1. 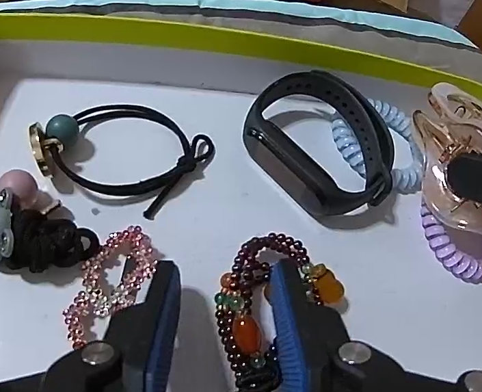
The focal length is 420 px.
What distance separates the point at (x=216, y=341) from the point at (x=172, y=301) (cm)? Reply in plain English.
About 3.5 cm, straight-line.
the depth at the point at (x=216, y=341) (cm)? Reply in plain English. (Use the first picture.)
Maybe 13.2 cm.
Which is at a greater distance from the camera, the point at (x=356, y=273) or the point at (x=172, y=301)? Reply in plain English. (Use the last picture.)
The point at (x=356, y=273) is further away.
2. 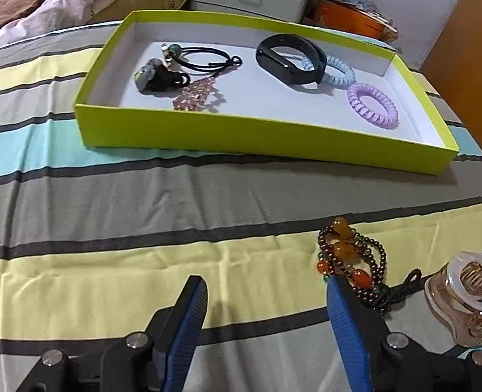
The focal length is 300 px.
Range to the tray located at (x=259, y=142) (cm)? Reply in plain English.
Maybe 18.0 cm.
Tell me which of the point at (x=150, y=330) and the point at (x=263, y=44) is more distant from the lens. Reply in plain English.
The point at (x=263, y=44), it's more distant.
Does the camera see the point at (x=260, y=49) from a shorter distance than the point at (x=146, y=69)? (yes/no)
No
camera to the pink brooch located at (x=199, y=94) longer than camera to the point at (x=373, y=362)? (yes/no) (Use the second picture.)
Yes
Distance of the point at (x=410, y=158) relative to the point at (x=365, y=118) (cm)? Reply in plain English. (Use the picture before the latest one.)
I'd say 4.7 cm.
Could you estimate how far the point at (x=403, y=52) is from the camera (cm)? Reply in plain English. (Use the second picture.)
118.7 cm.
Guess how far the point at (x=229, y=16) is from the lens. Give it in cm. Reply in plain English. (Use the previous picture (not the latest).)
Somewhere near 22.4 cm.
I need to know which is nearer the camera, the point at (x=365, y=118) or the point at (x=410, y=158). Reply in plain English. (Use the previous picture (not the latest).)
The point at (x=365, y=118) is nearer the lens.
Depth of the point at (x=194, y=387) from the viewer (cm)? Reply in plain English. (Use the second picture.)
It's 11.2 cm away.
